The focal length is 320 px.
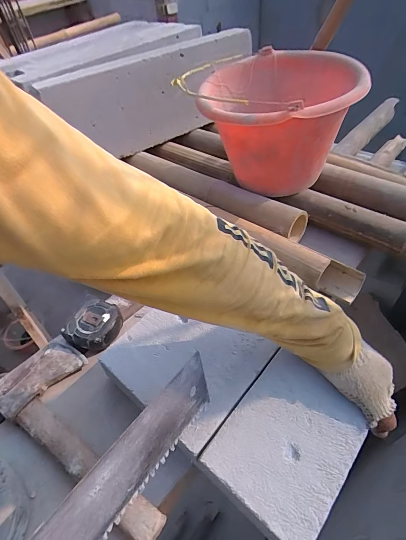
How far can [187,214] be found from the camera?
24.9 centimetres

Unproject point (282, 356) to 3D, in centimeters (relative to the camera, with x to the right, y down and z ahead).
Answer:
(10.2, 11.0, 40.6)

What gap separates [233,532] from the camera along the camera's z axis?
155.8 centimetres

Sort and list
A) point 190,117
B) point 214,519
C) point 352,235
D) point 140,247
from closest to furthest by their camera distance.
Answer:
point 140,247 < point 352,235 < point 190,117 < point 214,519

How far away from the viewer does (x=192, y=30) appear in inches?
35.55

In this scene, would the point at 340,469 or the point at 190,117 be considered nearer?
the point at 340,469

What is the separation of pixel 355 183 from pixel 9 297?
1622 millimetres

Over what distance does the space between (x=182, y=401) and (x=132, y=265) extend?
0.14 metres

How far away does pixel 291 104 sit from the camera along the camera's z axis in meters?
0.47

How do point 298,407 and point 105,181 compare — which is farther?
point 298,407

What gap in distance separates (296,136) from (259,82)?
18.2 cm

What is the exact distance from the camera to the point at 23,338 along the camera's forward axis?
226.0cm

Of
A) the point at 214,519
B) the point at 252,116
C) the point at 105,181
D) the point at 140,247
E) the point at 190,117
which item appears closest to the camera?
the point at 105,181

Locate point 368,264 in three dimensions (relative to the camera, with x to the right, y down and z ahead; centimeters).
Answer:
(58.2, -2.0, 111.4)

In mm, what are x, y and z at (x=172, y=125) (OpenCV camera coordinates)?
(-81, -380, 833)

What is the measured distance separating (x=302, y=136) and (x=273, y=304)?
0.35 metres

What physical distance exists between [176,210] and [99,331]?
0.34 m

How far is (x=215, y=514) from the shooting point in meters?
1.61

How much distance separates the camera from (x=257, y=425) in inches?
14.07

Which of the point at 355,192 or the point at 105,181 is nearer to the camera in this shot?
the point at 105,181

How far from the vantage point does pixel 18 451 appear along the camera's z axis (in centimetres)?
42.8

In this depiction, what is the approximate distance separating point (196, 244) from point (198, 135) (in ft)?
2.41

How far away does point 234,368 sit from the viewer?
15.86 inches
